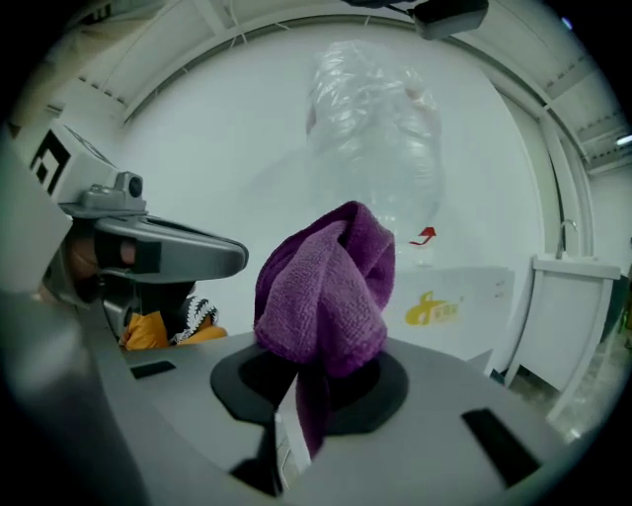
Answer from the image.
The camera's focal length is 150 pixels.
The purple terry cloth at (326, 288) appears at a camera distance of 71 mm.
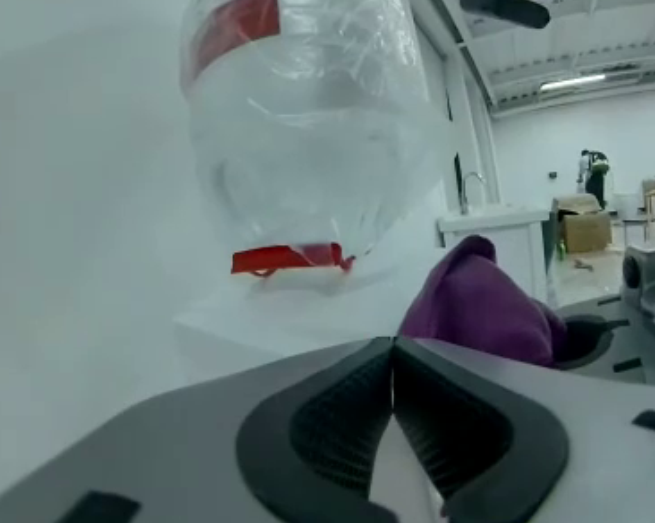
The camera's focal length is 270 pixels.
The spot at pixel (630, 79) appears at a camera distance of 2246 mm.
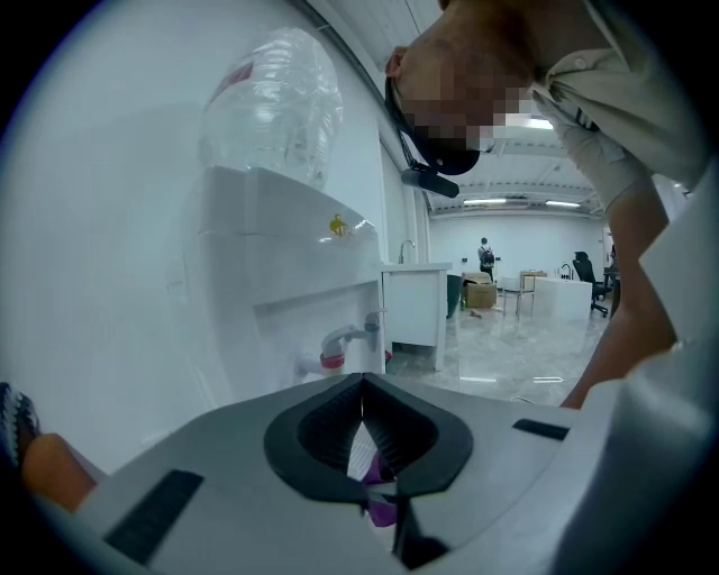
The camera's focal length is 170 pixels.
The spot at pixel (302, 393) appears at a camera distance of 78 mm.
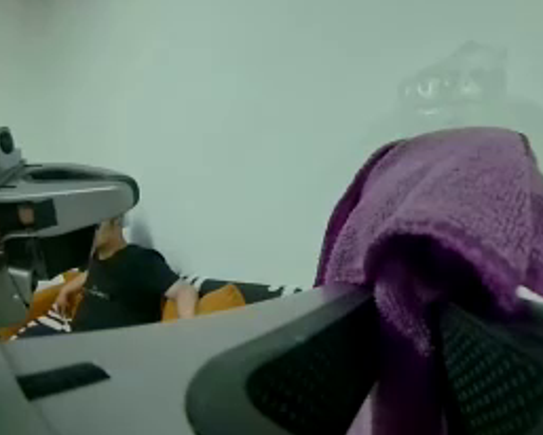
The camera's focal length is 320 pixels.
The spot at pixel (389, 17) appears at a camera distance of 831 mm.
